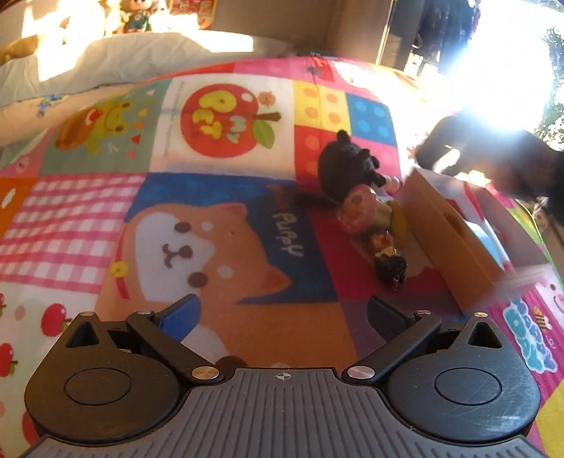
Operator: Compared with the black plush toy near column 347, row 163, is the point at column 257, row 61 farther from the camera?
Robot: Yes
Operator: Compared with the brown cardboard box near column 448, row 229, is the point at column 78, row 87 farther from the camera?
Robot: Yes
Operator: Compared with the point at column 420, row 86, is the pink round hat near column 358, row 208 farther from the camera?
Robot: No
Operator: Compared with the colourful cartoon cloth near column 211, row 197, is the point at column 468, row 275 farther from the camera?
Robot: No
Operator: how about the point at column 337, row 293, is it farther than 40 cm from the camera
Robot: No
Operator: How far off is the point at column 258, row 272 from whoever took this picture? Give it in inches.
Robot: Approximately 8.9 in
